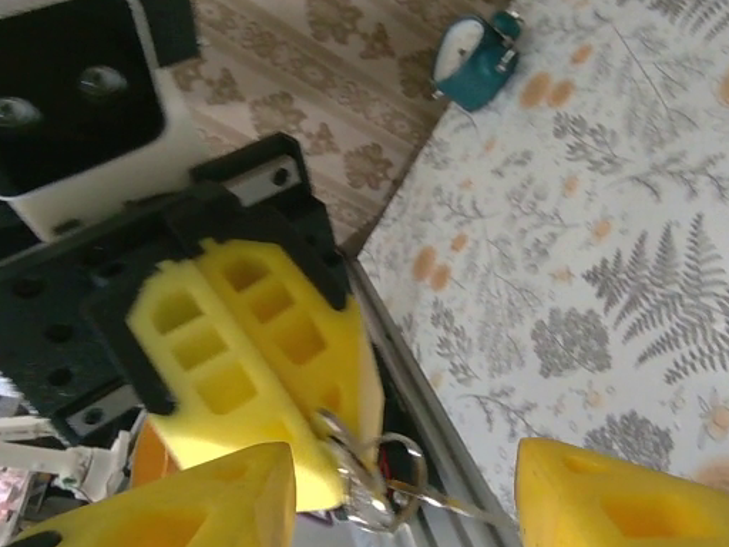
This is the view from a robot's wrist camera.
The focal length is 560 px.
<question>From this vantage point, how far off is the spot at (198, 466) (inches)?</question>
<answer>3.3 in</answer>
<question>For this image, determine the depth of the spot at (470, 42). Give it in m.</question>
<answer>0.563 m</answer>
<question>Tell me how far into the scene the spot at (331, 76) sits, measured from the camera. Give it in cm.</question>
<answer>69.1 cm</answer>
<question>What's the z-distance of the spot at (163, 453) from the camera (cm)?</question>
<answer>99.4 cm</answer>
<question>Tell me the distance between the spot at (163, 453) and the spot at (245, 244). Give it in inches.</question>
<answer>37.9 in</answer>
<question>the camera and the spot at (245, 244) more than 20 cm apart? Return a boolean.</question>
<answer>false</answer>
